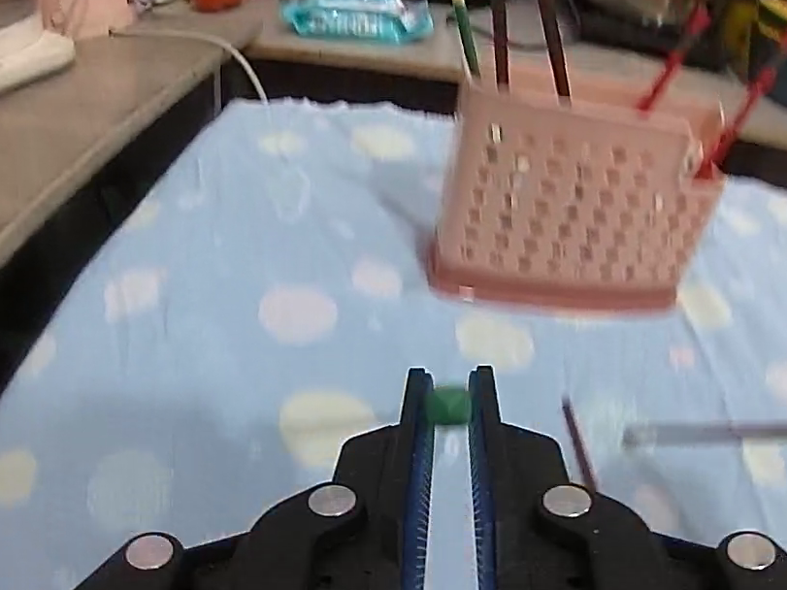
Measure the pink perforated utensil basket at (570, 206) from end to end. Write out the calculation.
Physical span ≈ 15.8 cm
Opposite edges: (563, 309), (597, 77)
Span in the image = √((597 − 563)² + (309 − 77)²) = 234 px
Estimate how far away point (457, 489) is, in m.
0.276
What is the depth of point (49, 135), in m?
0.412
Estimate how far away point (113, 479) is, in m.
0.239
